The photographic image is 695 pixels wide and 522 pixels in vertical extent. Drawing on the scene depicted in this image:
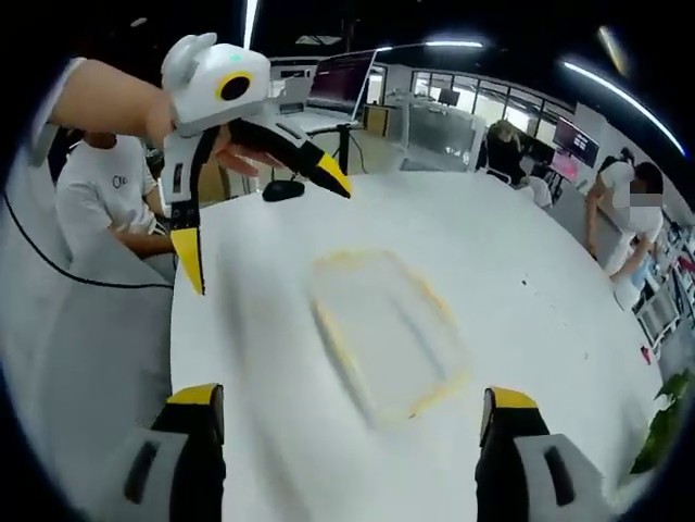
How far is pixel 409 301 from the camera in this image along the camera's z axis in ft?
1.01

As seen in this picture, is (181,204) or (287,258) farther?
(287,258)

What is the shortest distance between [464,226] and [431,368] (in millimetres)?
353

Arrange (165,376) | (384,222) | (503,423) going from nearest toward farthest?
1. (503,423)
2. (165,376)
3. (384,222)

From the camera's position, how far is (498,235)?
0.46 m

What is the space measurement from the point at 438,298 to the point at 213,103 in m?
0.35

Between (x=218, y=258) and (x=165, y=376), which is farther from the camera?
(x=218, y=258)

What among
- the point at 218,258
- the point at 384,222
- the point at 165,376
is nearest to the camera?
the point at 165,376

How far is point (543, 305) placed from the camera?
12.41 inches

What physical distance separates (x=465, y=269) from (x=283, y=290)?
301mm

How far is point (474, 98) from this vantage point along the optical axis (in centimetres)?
304.1

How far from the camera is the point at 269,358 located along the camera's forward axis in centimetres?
23.8

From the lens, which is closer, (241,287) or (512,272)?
(241,287)

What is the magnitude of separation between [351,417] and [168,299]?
0.34 metres

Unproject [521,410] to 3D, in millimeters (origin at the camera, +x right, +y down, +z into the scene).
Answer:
(74, 58, 64)

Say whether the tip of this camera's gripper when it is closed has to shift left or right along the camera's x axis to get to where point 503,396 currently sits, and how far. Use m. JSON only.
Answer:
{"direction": "right", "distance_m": 0.063}

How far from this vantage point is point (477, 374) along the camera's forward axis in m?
0.23

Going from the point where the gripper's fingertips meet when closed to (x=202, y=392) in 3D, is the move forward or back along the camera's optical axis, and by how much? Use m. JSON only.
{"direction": "back", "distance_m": 0.047}

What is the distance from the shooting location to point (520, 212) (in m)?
0.59

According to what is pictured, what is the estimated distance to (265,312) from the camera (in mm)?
279

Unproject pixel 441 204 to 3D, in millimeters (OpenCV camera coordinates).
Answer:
(233, -176, 525)

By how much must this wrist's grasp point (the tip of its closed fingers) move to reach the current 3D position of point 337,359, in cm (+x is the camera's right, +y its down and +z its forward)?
(-2.5, 3.9, 11.7)

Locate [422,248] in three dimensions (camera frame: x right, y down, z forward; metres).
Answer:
(0.133, -0.047, 0.394)

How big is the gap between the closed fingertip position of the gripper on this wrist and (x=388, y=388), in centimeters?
12.1

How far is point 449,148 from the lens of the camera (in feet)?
3.42

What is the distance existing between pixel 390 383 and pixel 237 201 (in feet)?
1.64

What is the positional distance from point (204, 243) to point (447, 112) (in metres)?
1.22
